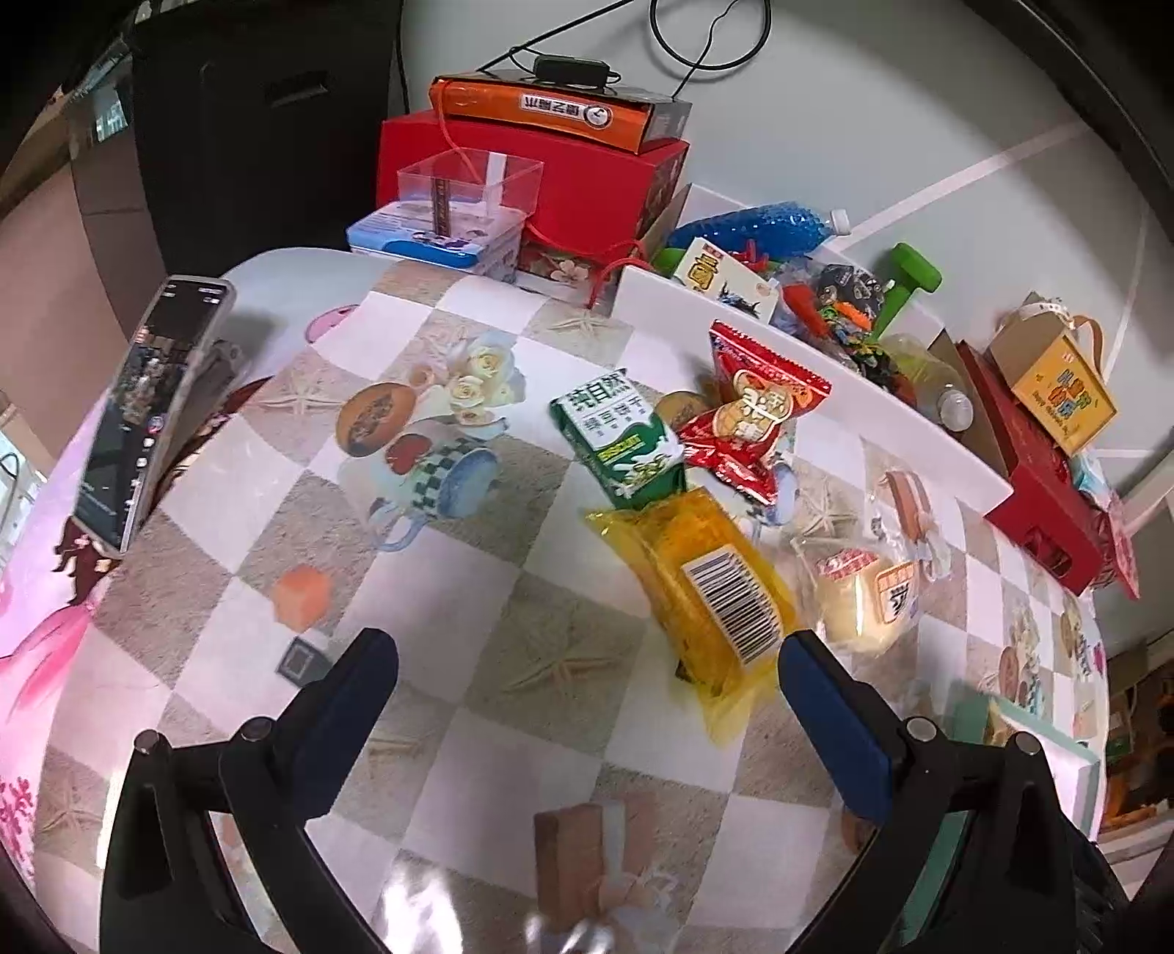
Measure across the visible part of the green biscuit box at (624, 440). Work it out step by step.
Physical span ~ 4.3 cm
Endpoints: (589, 467), (656, 416)
Span in pixels = sqrt((656 - 589)**2 + (467 - 416)**2) = 84 px
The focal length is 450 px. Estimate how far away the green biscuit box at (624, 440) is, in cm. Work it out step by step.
Depth = focal length * physical span / span in pixels = 450 * 4.3 / 84 = 23.0 cm
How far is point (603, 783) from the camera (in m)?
0.16
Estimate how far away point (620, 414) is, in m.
0.22
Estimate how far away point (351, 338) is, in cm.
24.5
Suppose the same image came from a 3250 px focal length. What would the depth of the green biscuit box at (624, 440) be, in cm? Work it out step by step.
Depth = focal length * physical span / span in pixels = 3250 * 4.3 / 84 = 166.4 cm
